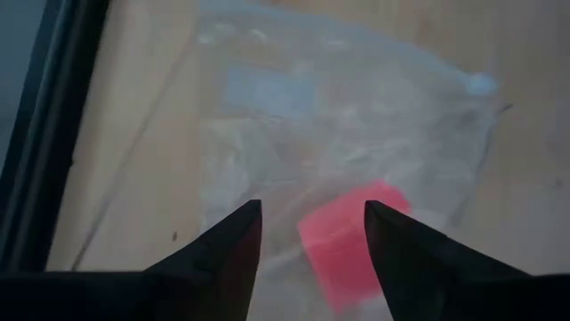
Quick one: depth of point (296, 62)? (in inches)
8.2 in.

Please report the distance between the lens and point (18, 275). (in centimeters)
3.5 cm.

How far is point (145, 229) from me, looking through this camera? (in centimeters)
20.2 cm.

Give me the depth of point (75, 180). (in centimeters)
21.4 cm.

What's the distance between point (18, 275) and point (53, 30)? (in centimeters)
27.0 cm.

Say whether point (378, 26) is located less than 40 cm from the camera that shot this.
Yep.

